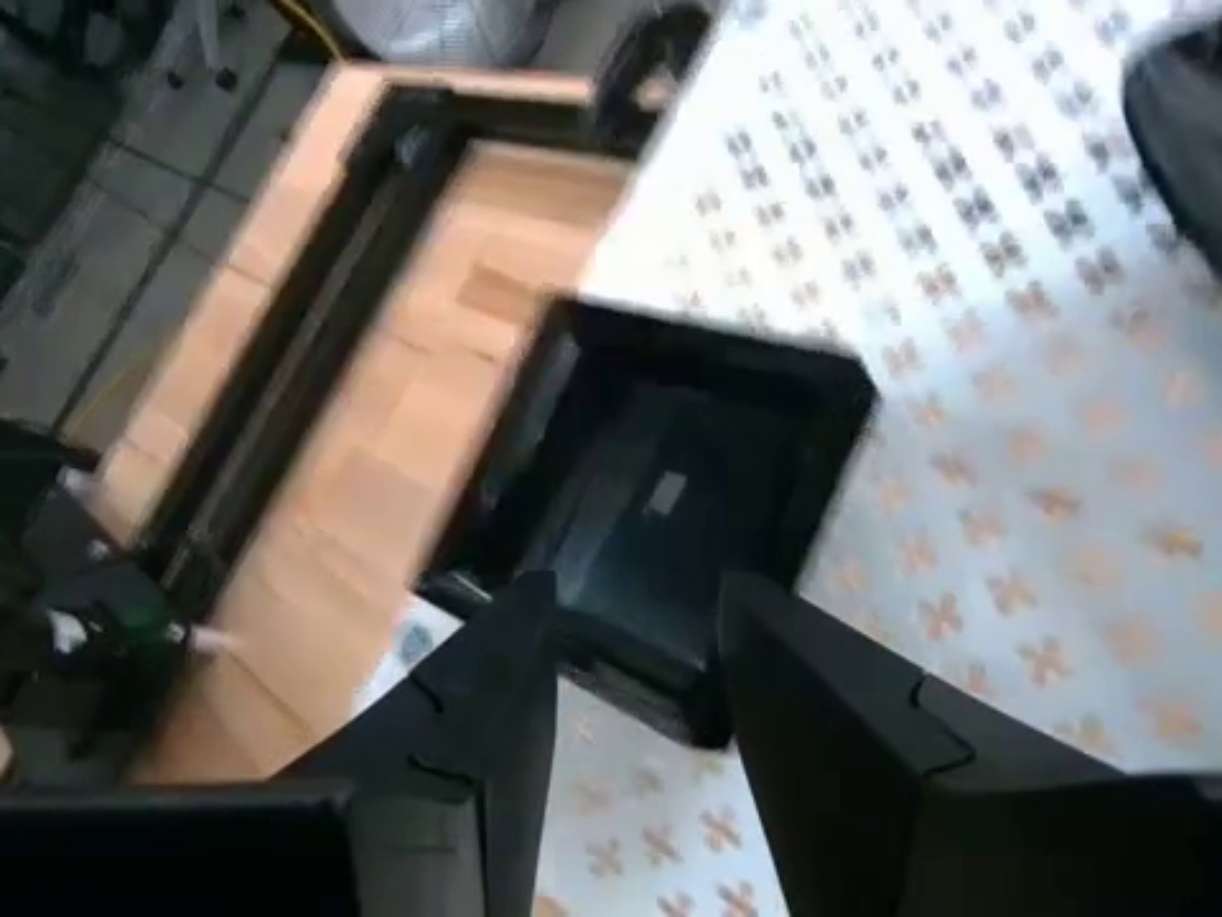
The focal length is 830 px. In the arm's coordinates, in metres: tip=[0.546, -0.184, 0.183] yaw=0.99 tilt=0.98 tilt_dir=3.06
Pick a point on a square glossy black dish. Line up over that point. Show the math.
Square glossy black dish: pixel (670, 520)
Spot straight below the gripper: (781, 660)
Offset right in the image ≈ -0.007 m
Offset up in the image ≈ 0.019 m
Image right, in the arm's axes = (cos(yaw), sin(yaw)) = (cos(0.99), sin(0.99)) = (0.549, 0.836)
Image up, in the arm's axes = (-sin(yaw), cos(yaw)) = (-0.836, 0.549)
Move = offset right · image right + offset up · image up = -0.007 · (0.549, 0.836) + 0.019 · (-0.836, 0.549) = (-0.020, 0.005) m
Goal = tip + move = (0.546, -0.184) + (-0.020, 0.005) = (0.526, -0.179) m
Length of the move = √((-0.020)² + 0.005²) = 0.021 m
Lined up already (within 0.02 m)? 0.021 ≥ 0.02, so no
